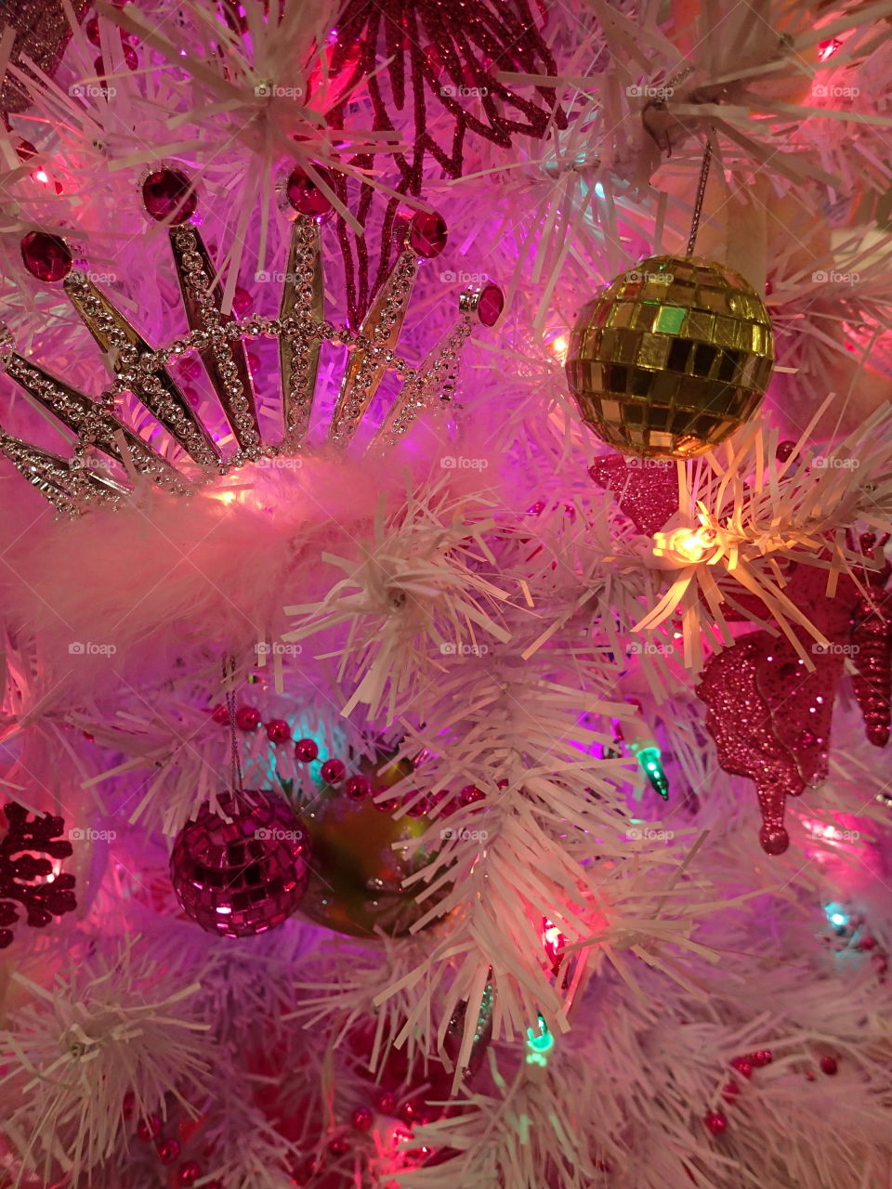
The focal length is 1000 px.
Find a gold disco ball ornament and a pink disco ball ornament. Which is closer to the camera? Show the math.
Gold disco ball ornament: pixel (671, 358), depth ≈ 24.3 cm
Pink disco ball ornament: pixel (241, 865), depth ≈ 33.9 cm
Depths: 24.3 < 33.9
Answer: gold disco ball ornament
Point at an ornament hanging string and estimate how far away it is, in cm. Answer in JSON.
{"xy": [232, 725], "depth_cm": 33.9}
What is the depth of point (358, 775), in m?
0.357
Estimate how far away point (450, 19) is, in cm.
26.4
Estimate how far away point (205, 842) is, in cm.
34.3
